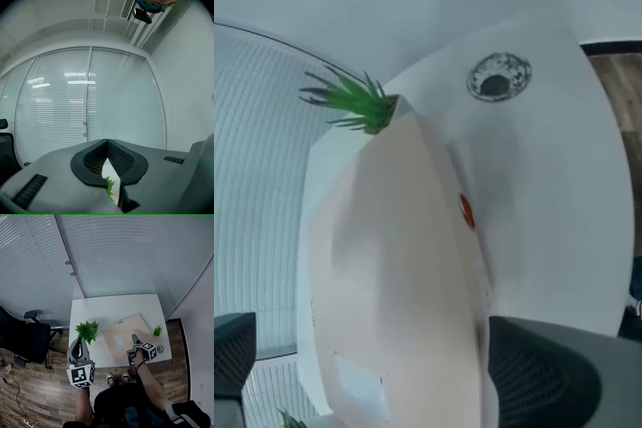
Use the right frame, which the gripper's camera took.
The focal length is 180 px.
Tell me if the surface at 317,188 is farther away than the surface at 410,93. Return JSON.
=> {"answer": true}
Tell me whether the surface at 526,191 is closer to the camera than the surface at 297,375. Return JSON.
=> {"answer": true}
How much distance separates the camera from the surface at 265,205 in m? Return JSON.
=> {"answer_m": 0.375}
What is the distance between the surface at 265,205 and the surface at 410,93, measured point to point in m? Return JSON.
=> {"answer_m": 0.480}
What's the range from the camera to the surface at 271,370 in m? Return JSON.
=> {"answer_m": 0.297}
